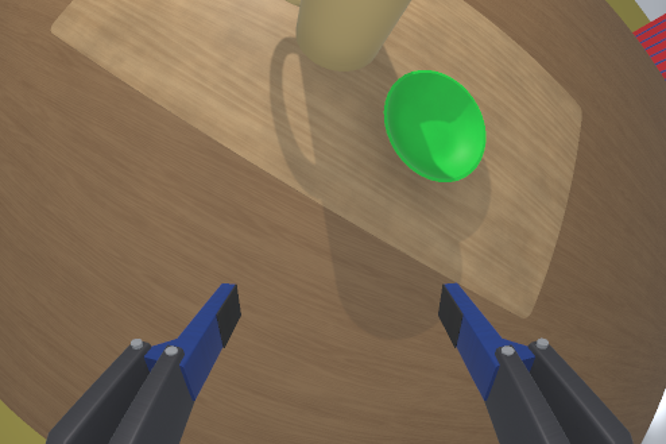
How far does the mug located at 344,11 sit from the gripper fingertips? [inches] Something like 7.3 inches.
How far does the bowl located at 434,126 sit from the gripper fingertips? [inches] Something like 8.1 inches.
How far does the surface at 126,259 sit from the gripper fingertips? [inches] Something like 7.6 inches.
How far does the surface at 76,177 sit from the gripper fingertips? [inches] Something like 10.0 inches.
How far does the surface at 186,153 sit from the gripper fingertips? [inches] Something like 7.1 inches.
